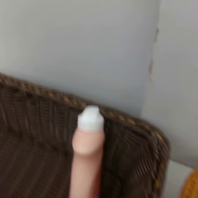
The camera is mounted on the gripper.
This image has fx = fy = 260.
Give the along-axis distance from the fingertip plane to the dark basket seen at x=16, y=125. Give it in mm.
322
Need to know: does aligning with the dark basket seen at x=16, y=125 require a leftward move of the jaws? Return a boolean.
True
